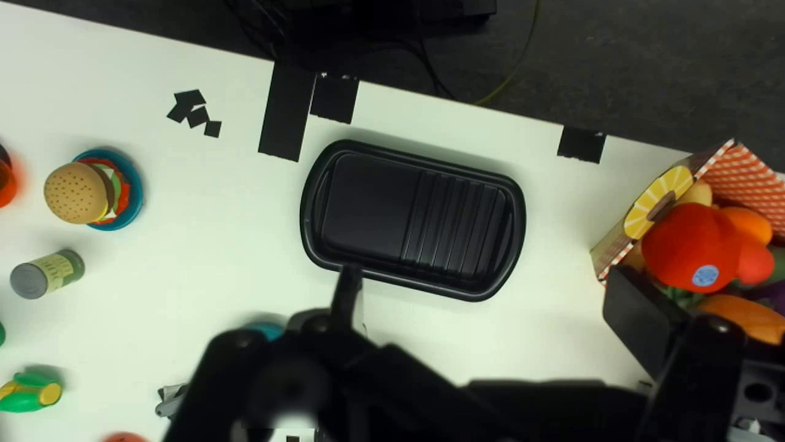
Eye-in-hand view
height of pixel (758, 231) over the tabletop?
Its height is 6.1 cm.

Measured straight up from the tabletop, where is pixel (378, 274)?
It's 2.8 cm up.

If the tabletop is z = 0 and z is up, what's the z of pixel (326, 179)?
It's 1.9 cm up.

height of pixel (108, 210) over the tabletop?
It's 3.5 cm up.

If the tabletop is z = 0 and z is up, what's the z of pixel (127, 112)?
It's 0.0 cm up.

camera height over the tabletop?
The camera is at 53.3 cm.

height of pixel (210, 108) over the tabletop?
Its height is 0.0 cm.

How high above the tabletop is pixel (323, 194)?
It's 1.6 cm up.

